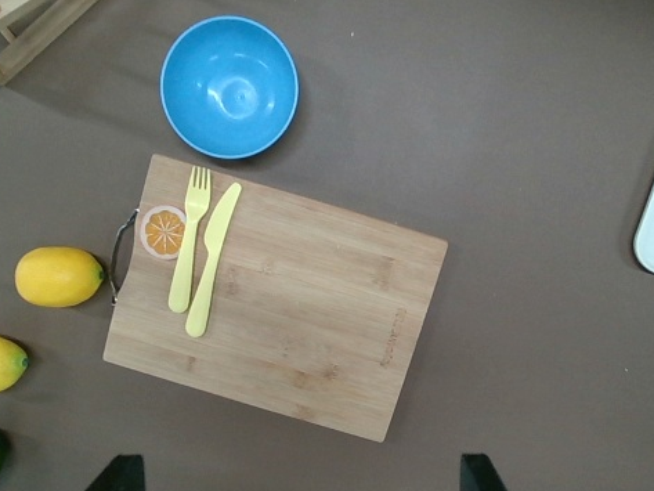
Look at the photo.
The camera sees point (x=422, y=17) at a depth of 56.5 centimeters.
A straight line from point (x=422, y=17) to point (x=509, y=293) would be 31.0 centimeters long.
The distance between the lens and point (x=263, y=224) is 57.7 centimeters.
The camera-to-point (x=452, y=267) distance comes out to 58.6 centimeters.
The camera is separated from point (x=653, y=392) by 58.8 centimeters.
